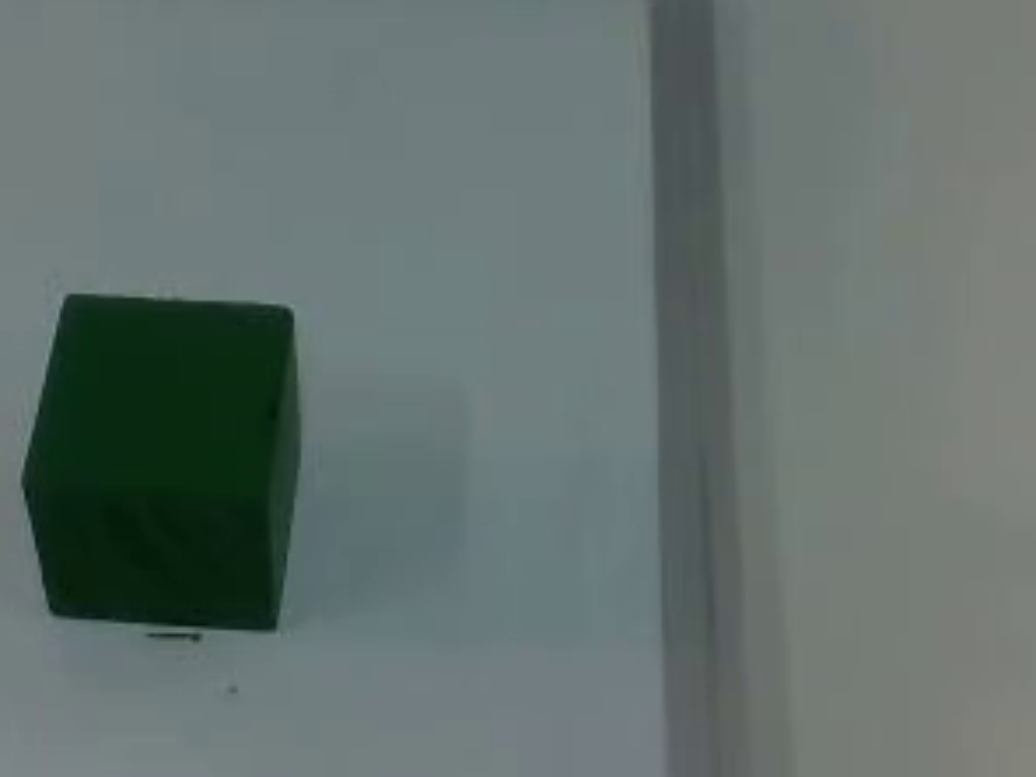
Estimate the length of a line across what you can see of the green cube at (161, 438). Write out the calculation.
Physical size ~ 6.6 cm
Opposite edges: (150, 620), (171, 302)
Apparent size = sqrt((171 - 150)**2 + (620 - 302)**2) = 319 px
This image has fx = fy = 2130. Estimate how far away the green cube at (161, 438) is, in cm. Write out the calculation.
Depth = focal length * physical size / apparent size = 2130 * 6.6 / 319 = 44.1 cm
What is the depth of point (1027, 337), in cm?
49.0
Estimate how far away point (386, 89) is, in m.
0.553
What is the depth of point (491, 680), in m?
0.435
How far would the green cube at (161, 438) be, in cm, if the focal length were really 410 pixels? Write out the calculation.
Depth = focal length * physical size / apparent size = 410 * 6.6 / 319 = 8.5 cm
